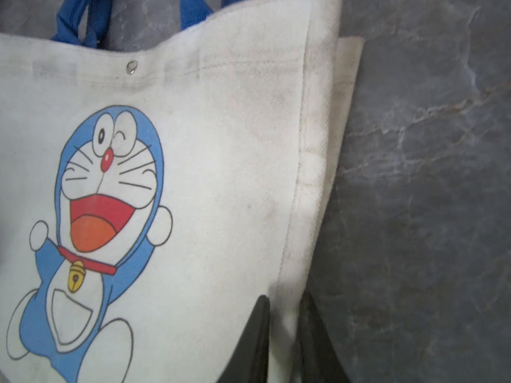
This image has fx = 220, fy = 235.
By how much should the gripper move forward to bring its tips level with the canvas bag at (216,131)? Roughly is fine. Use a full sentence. To be level with the canvas bag at (216,131), the gripper must still advance 5 cm.
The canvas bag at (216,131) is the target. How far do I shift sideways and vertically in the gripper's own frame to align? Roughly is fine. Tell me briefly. Move 4 cm left and 6 cm up.
